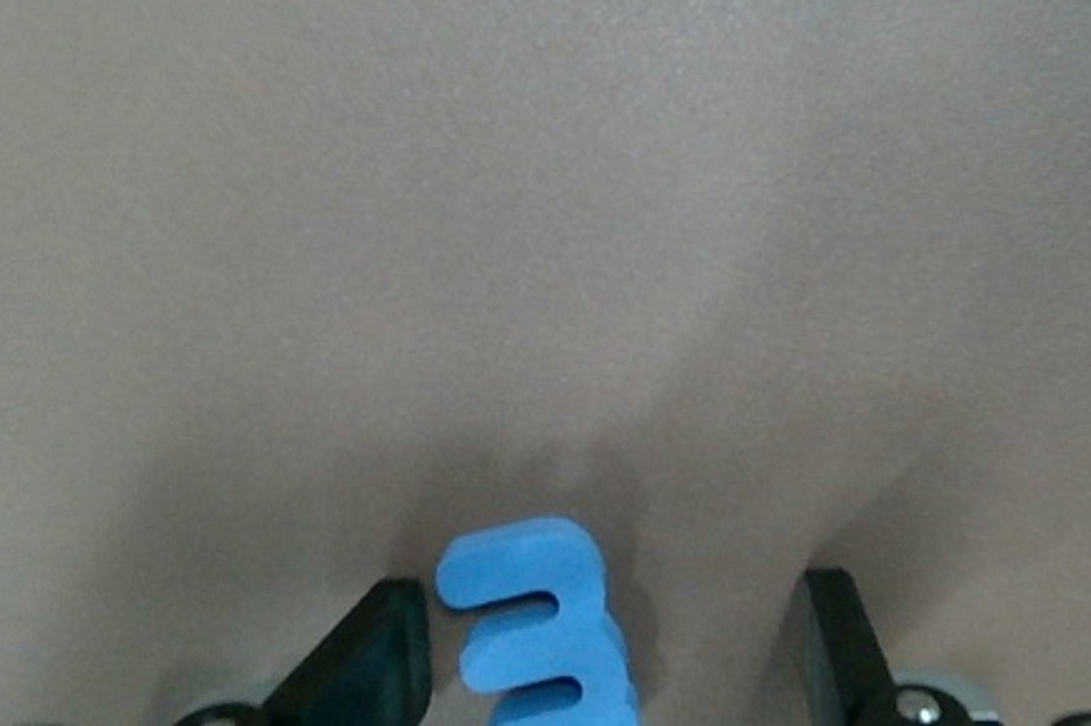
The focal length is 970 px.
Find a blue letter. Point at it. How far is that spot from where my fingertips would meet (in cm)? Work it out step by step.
Where the fingertips would meet: at (610, 602), depth ~ 16.4 cm
Blue letter: at (540, 677), depth ~ 14.4 cm
Forward = object depth - fingertip depth = 14.4 - 16.4 = -2.0 cm
Right of the fingertips ~ -0.9 cm
Down from the fingertips ~ 0.4 cm
Total distance = sqrt(forward**2 + right**2 + down**2) = sqrt((-2.0)**2 + (-0.9)**2 + 0.4**2) = 2.2 cm
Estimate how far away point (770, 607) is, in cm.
15.3
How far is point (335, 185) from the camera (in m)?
0.145
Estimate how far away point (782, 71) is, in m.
0.144
